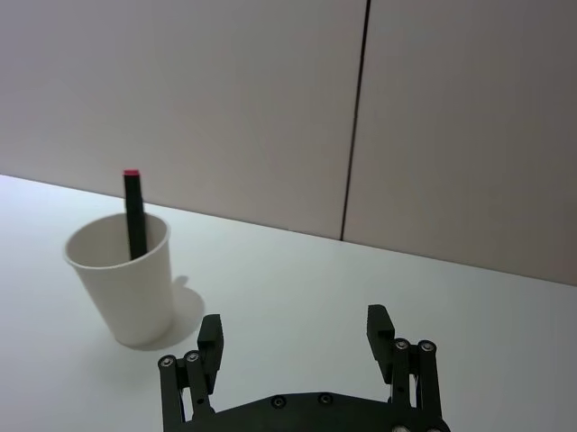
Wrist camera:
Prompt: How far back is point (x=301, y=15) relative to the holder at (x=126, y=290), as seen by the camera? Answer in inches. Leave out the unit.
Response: 2.6

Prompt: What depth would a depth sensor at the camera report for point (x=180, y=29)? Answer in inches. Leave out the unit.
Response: 16.6

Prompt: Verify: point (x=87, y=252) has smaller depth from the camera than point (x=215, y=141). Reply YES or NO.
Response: YES.

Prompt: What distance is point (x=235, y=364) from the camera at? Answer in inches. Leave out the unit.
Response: 13.5

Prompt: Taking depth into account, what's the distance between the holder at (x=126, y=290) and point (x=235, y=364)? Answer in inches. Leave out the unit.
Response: 5.0

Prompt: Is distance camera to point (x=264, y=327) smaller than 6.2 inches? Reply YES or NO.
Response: NO.

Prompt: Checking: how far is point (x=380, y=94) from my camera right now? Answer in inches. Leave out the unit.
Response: 15.1

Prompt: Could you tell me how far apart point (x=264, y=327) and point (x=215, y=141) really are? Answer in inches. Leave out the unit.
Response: 10.1

